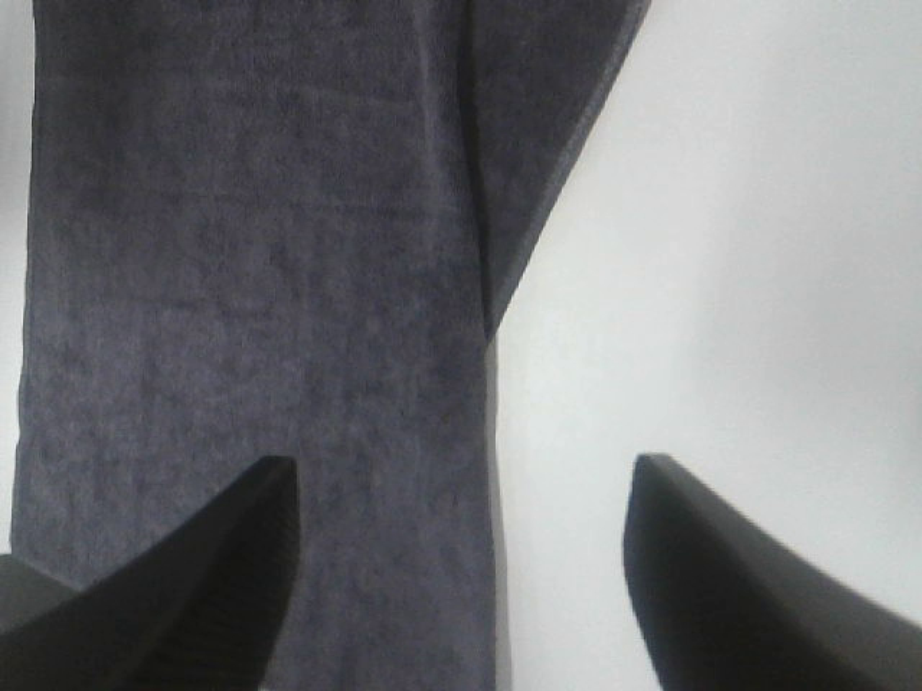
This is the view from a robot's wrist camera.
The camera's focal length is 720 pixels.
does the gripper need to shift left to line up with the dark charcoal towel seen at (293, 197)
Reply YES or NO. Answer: YES.
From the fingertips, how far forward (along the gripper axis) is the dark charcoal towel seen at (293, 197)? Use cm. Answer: Depth-wise, along the approach, the dark charcoal towel seen at (293, 197) lies in front of the fingers by 23.4 cm.
